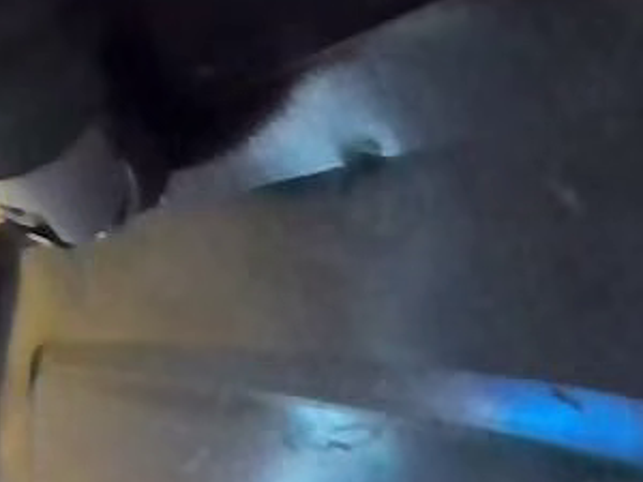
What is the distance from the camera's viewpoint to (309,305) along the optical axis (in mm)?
101

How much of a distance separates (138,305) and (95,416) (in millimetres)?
29

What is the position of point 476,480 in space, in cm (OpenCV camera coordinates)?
(1.8, 2.9, 8.6)

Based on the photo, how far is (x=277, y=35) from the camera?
0.293ft

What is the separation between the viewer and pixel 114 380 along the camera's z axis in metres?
0.129

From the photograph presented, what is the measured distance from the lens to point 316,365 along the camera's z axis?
0.327ft

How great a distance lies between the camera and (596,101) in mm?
79

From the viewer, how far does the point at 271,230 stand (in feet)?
0.342

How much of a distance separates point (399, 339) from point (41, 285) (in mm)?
84

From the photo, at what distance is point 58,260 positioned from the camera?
0.457ft

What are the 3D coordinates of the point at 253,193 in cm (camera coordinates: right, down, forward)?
(-1.1, -0.7, 10.5)

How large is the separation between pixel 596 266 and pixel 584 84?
2.0cm

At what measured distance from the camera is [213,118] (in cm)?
10.0

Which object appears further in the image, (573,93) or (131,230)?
(131,230)

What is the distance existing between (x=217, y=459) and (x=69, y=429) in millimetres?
51

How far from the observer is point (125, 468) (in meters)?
0.130

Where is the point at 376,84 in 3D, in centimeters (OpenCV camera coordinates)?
(0.7, -2.0, 8.9)

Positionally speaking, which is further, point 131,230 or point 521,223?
point 131,230

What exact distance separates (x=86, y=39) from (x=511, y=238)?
0.183ft

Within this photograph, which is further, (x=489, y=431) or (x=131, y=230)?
(x=131, y=230)

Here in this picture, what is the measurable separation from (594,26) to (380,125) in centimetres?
2.7
